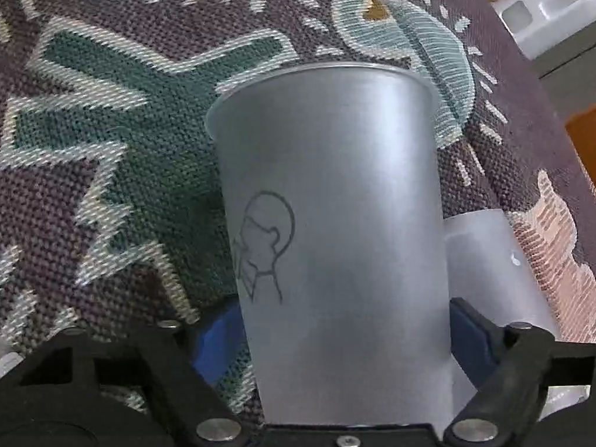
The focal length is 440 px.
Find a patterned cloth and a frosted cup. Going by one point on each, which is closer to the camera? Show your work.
Patterned cloth: pixel (43, 189), depth ≈ 13.4 cm
Frosted cup: pixel (327, 152), depth ≈ 10.7 cm
Compare the depths: 10.7 < 13.4
Answer: frosted cup
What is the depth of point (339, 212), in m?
0.106
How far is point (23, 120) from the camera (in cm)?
13.6
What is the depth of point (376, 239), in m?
0.107
